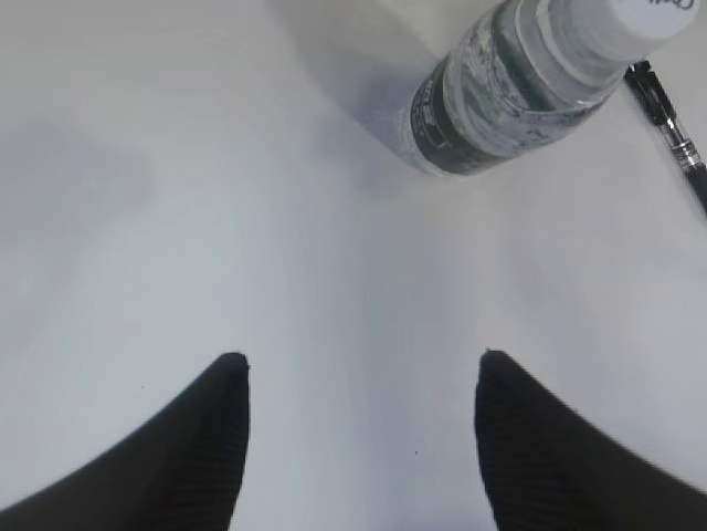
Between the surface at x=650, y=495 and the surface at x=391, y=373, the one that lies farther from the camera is the surface at x=391, y=373.
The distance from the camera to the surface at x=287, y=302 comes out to 12 inches.
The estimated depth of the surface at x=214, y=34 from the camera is 12 inches.
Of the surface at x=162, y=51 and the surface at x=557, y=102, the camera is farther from the surface at x=162, y=51.
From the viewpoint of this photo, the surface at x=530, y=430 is 3 inches away.
